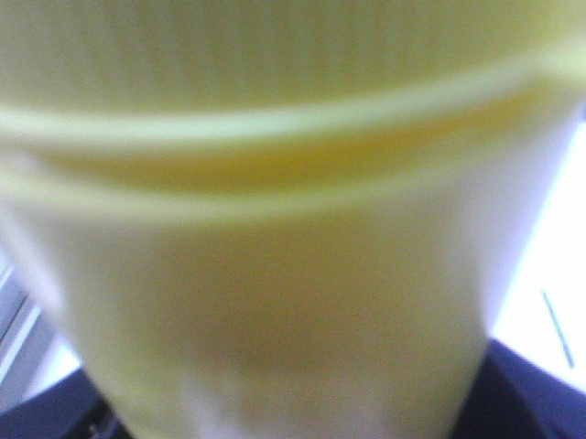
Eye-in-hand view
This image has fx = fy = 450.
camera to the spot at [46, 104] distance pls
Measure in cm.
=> 18.9 centimeters.
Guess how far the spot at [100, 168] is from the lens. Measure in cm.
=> 19.2 centimeters.
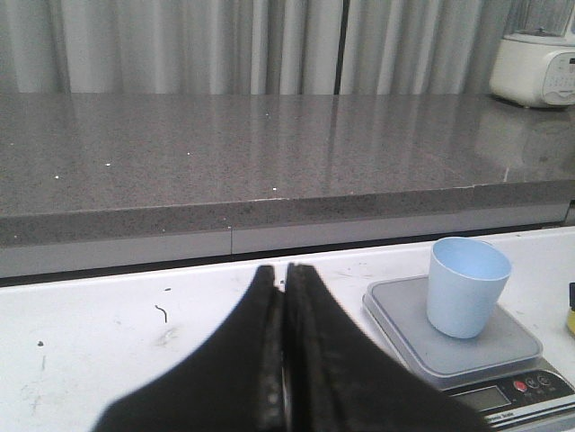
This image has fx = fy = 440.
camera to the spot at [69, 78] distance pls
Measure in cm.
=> 108.5 centimeters.
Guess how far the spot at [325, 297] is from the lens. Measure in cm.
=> 9.8 centimeters.
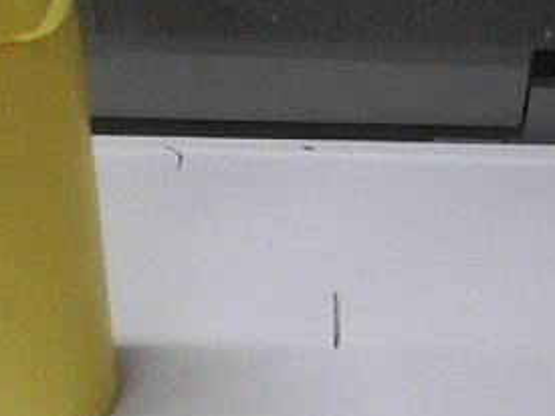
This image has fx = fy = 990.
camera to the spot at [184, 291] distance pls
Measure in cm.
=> 41.6 centimeters.
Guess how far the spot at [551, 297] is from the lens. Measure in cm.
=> 41.3 centimeters.
